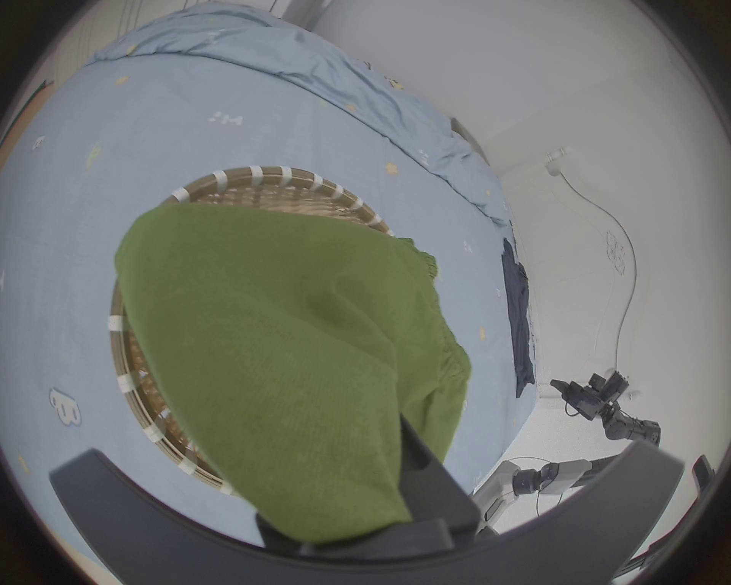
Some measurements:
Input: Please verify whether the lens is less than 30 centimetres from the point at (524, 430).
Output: No
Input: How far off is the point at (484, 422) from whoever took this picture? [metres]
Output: 0.404 metres
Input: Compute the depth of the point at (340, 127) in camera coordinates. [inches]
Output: 12.9 inches
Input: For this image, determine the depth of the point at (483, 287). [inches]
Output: 20.9 inches
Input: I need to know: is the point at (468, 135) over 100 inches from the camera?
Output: No
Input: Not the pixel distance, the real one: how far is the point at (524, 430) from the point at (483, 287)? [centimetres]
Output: 74.5 centimetres
